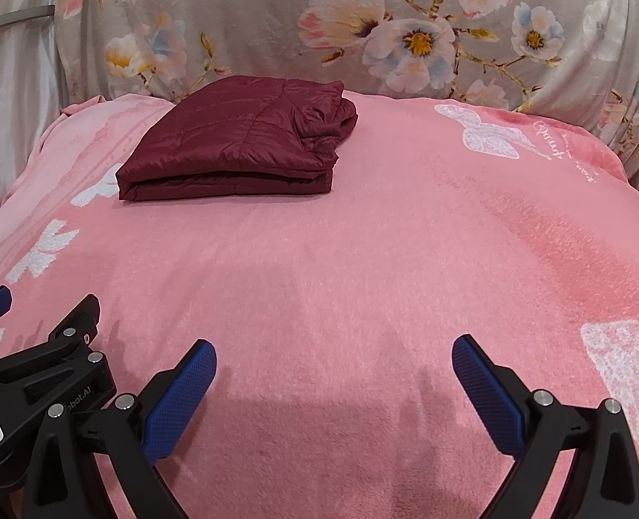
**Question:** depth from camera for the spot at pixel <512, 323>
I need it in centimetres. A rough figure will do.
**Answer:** Maybe 16cm.

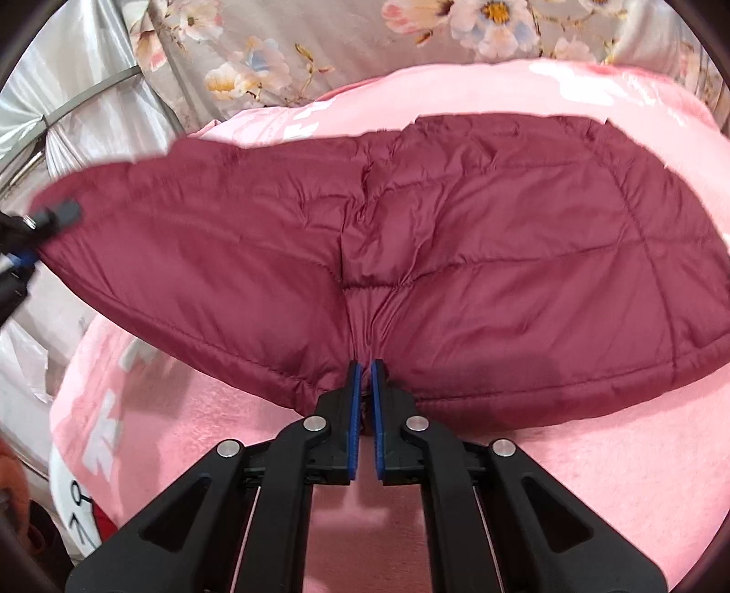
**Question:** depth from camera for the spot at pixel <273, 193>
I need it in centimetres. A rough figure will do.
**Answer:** Maybe 18cm.

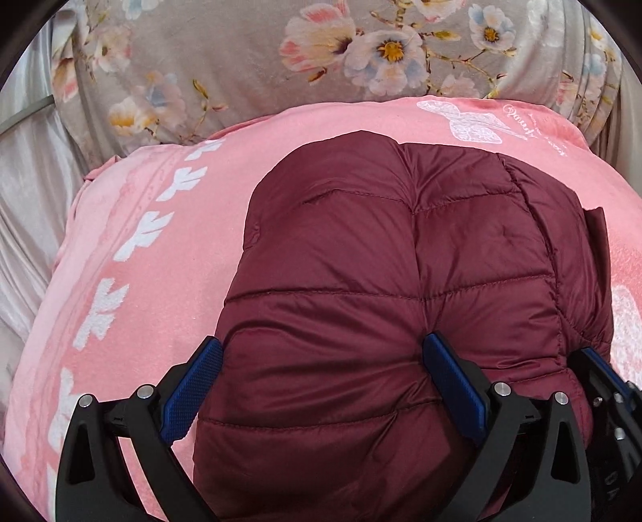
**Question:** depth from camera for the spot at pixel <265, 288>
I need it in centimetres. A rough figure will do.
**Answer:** Maybe 11cm.

